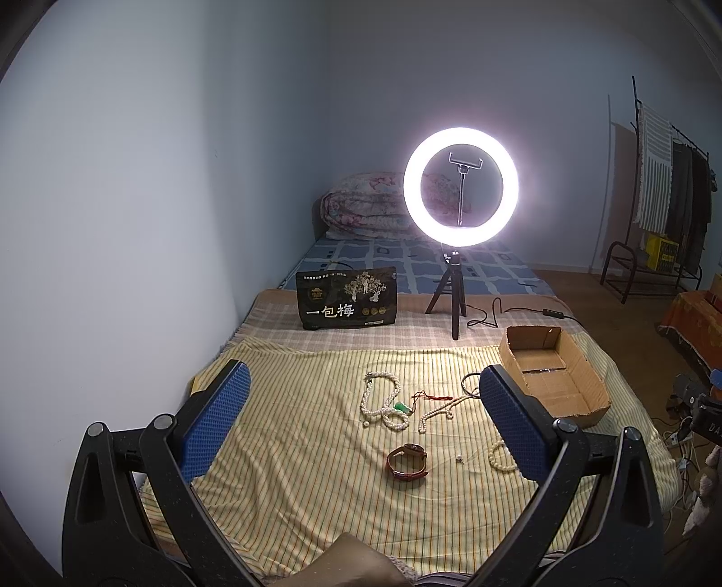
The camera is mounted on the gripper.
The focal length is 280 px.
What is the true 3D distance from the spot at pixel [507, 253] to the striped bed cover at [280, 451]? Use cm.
129.7 centimetres
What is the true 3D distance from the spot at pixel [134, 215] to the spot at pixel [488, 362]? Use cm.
72.0 centimetres
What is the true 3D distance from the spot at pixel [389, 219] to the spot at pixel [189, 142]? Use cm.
104.1 centimetres
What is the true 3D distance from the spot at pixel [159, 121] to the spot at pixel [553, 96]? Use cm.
225.9 centimetres
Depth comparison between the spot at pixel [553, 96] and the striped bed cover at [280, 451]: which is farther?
The spot at pixel [553, 96]
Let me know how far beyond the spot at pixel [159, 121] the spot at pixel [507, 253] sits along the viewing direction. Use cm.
93.1 centimetres
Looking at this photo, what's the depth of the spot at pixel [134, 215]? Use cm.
31.5 centimetres
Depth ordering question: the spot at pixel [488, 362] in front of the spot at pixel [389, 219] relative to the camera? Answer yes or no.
Yes
